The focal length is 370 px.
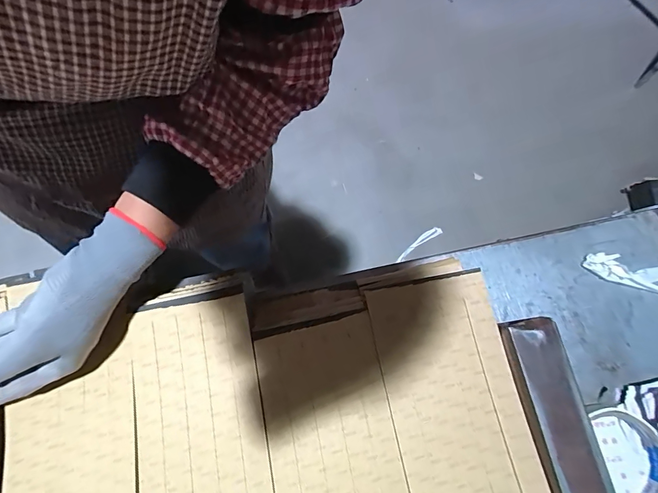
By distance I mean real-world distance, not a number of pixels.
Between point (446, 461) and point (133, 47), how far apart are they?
348mm

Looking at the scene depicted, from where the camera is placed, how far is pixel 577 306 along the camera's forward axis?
0.39 m

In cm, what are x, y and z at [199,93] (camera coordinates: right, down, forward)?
(-9.9, -11.7, 28.4)

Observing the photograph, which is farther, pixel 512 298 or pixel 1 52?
pixel 512 298

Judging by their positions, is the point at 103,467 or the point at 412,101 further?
the point at 412,101

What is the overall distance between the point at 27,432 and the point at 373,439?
273mm

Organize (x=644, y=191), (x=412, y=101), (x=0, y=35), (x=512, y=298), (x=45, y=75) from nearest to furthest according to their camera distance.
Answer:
(x=0, y=35)
(x=45, y=75)
(x=512, y=298)
(x=644, y=191)
(x=412, y=101)

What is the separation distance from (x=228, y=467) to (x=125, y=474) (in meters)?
0.08

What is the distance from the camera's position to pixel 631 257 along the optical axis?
0.40 m

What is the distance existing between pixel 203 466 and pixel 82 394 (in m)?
0.12

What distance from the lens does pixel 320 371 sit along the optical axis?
1.029 ft

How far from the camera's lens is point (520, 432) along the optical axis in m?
0.29

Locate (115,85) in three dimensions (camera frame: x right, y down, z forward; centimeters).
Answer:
(-13.1, -9.9, 22.7)

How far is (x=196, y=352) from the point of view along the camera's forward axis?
312 millimetres

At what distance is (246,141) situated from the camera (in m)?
0.30

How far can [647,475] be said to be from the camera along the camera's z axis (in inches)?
13.43

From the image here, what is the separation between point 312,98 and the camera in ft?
1.07

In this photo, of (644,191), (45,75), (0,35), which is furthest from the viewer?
(644,191)

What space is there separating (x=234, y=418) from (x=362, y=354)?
0.12 meters

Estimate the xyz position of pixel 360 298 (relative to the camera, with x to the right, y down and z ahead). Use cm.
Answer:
(2.9, 4.9, 34.8)

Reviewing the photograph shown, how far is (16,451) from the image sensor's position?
0.29 meters

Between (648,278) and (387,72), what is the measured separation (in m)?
1.93

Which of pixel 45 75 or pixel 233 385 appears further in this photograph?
pixel 233 385
